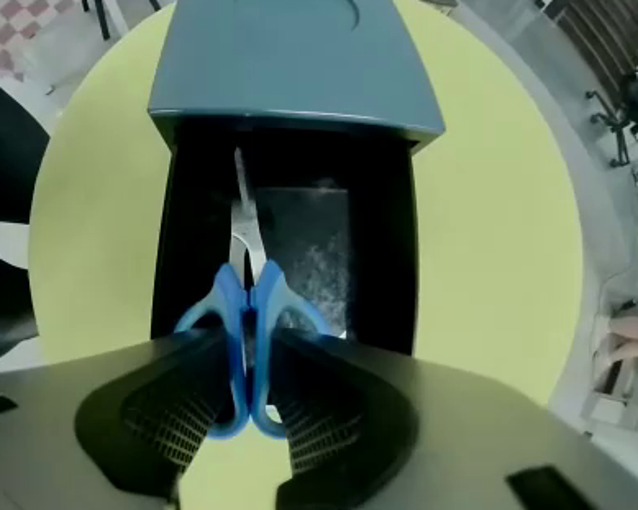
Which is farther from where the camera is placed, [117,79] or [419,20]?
[419,20]

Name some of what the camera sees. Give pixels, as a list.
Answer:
- box [292, 27]

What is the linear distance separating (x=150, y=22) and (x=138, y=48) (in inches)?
1.45

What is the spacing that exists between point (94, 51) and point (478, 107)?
1530 millimetres

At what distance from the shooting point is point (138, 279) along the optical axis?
14.6 centimetres

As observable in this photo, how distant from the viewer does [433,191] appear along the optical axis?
8.59 inches

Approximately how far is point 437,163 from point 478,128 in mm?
87

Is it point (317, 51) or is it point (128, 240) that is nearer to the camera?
point (317, 51)

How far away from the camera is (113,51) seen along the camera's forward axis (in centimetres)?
12.5

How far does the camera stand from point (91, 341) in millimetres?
135

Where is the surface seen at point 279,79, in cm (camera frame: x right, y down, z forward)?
(-1.5, -8.4, 9.9)

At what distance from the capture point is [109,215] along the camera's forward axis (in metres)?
0.136

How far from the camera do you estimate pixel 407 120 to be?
119mm

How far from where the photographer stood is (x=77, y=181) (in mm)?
125

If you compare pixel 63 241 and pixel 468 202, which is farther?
pixel 468 202

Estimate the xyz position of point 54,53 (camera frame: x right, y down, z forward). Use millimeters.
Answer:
(-1328, -1013, 523)

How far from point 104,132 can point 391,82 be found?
0.696 ft

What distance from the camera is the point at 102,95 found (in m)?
0.126
